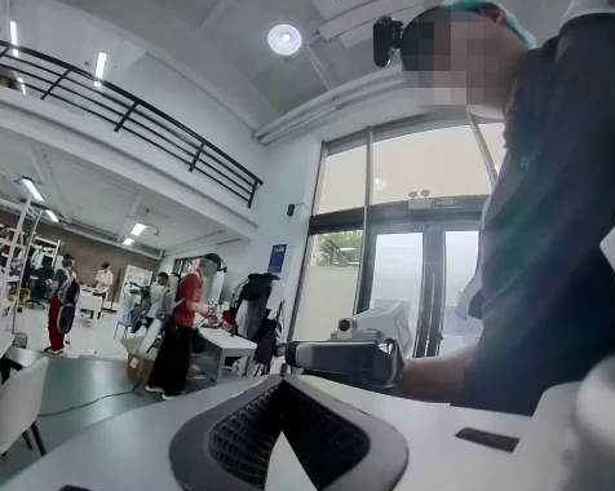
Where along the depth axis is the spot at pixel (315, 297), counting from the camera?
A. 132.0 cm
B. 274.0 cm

B.

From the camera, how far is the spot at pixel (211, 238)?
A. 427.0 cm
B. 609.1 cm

A.

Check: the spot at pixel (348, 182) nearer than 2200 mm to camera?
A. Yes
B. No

B.

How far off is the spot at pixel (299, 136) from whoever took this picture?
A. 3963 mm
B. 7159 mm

A.

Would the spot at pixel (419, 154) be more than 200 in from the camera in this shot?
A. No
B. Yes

A.

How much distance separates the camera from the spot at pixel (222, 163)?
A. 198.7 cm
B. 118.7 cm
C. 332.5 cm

C.

